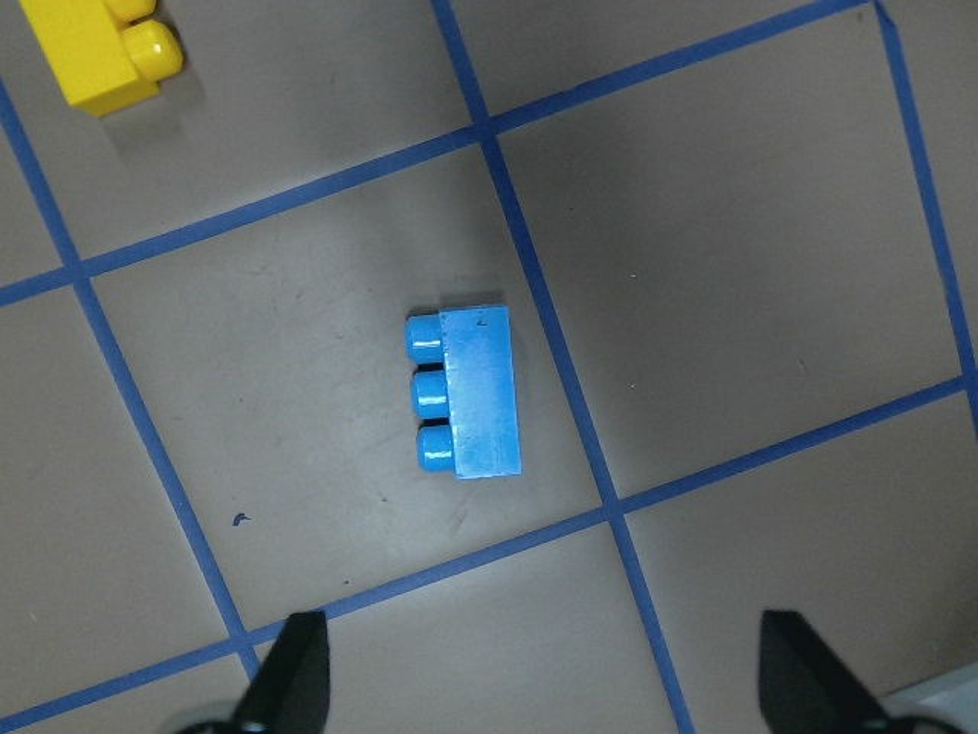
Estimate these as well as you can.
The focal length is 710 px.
Q: How far are the fingers' ends from the blue block at <469, 393> in centimetres? Return JSON.
A: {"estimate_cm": 23.3}
